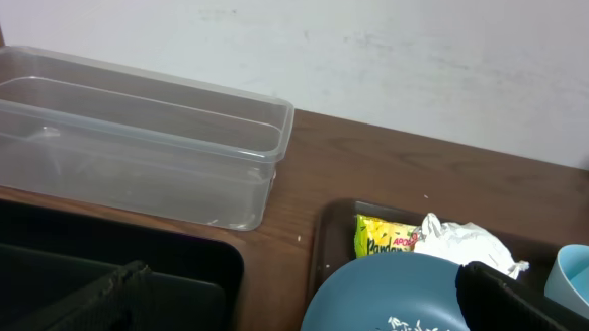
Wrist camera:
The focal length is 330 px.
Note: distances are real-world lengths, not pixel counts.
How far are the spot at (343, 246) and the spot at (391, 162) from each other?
About 22 cm.
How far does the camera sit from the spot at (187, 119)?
About 40 cm.
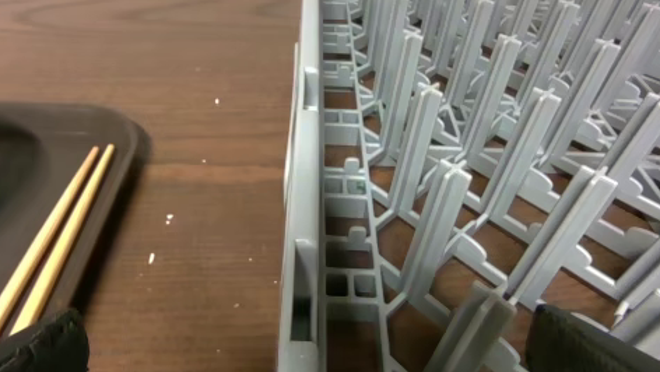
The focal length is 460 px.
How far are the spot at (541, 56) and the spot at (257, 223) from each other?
About 22 cm.
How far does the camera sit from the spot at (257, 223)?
About 27 cm.
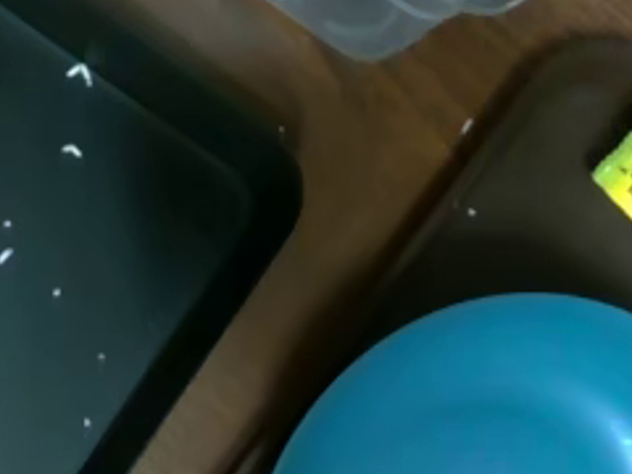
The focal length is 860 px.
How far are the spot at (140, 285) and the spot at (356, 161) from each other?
About 10 cm.
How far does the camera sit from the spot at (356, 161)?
About 35 cm.
